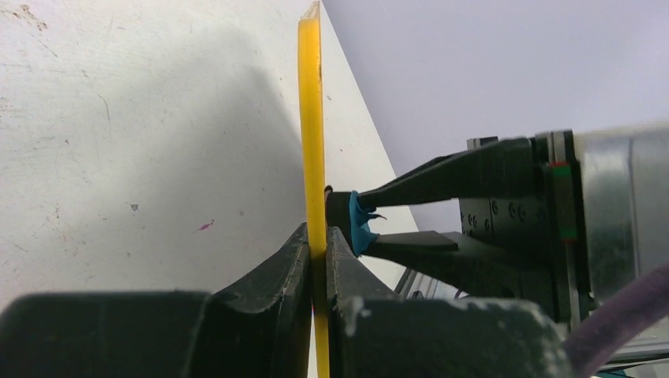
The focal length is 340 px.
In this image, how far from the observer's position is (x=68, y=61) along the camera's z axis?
0.698ft

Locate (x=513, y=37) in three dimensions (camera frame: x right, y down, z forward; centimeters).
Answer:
(33.1, -28.6, 62.0)

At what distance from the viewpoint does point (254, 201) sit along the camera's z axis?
31.7 centimetres

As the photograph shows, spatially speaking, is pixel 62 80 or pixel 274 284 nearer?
pixel 274 284

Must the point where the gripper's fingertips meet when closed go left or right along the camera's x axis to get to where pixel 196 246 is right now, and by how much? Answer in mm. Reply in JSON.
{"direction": "left", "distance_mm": 94}

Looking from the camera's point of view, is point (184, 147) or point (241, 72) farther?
point (241, 72)

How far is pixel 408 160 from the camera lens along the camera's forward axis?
0.745 metres

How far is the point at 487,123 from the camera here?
0.668 meters

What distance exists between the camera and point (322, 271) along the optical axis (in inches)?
4.60

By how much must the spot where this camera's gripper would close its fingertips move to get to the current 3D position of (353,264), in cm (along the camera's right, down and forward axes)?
(1.1, 0.4, -5.1)

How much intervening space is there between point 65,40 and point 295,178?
23.2 cm

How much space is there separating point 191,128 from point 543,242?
0.260 m

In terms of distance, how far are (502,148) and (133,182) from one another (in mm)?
217

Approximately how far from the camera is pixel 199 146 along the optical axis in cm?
28.3

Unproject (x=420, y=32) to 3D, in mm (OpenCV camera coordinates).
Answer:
(175, -323, 681)

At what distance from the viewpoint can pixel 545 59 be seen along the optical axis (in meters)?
0.607

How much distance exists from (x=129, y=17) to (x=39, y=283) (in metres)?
0.209

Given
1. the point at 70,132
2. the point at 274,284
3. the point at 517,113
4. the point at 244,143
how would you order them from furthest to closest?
the point at 517,113 > the point at 244,143 > the point at 70,132 > the point at 274,284

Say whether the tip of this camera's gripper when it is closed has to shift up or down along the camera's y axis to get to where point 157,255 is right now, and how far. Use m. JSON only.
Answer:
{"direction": "down", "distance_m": 0.023}

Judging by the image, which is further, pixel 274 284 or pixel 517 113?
pixel 517 113

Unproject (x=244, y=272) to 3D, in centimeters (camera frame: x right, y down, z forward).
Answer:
(-7.2, 6.4, 27.7)

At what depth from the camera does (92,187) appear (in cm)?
19.9

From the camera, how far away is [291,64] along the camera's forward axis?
1.592ft

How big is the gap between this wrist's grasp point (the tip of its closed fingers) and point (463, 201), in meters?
0.107

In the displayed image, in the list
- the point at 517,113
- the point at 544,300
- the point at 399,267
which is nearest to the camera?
the point at 544,300

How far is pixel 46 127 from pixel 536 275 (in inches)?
10.06

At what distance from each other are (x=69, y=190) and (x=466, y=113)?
2.172 feet
